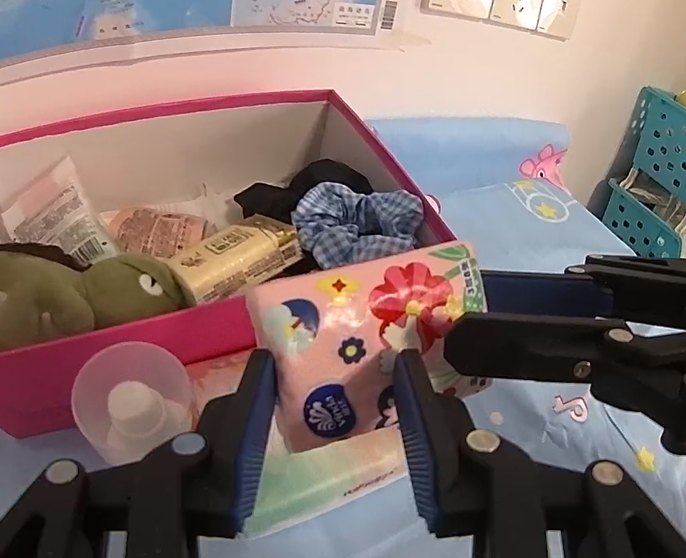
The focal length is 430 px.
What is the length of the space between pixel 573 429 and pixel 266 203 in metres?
0.281

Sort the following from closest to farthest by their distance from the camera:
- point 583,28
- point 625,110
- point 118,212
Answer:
point 118,212 → point 583,28 → point 625,110

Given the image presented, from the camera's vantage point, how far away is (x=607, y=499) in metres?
0.059

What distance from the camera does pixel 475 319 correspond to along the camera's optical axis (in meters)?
0.111

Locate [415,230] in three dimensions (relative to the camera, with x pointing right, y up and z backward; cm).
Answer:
(4.5, 3.0, -25.9)

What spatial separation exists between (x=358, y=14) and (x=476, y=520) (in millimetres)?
366

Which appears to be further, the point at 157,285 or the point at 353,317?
the point at 157,285

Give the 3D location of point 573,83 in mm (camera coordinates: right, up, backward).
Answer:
(336, 277, -507)

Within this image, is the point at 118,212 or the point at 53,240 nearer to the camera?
the point at 53,240

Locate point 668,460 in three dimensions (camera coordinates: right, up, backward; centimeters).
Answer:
(26.2, -15.0, -24.7)

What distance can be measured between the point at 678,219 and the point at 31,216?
3.161 ft

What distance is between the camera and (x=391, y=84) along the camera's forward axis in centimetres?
38.5

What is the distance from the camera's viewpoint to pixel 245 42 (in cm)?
29.1

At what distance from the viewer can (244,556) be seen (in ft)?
0.596

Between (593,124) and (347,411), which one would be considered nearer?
(347,411)

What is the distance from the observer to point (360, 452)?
182 mm

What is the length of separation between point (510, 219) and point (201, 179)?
1.024 feet

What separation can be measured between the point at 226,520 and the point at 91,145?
0.917 ft

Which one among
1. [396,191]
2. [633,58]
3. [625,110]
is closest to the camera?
[396,191]

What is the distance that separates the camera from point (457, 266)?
0.131m

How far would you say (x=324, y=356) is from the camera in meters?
0.116

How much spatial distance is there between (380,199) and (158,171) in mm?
171

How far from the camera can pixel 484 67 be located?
41.8cm
